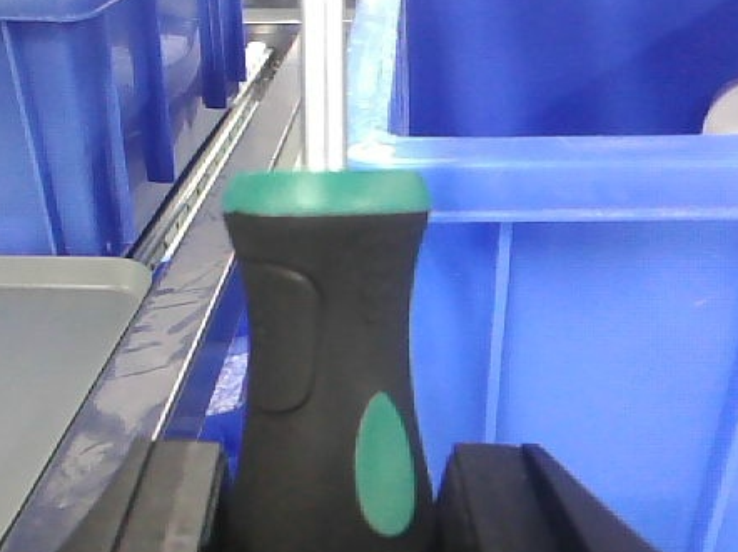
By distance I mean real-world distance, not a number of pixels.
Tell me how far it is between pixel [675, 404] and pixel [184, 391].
21.0 centimetres.
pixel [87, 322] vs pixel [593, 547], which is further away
Pixel [87, 322].
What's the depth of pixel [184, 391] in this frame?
36.3 centimetres.
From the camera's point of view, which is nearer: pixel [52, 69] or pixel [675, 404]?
Pixel [675, 404].
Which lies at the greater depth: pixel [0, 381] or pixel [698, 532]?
Pixel [0, 381].
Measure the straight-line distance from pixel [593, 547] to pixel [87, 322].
39.3 centimetres.
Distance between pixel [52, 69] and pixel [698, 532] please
36.9 centimetres.
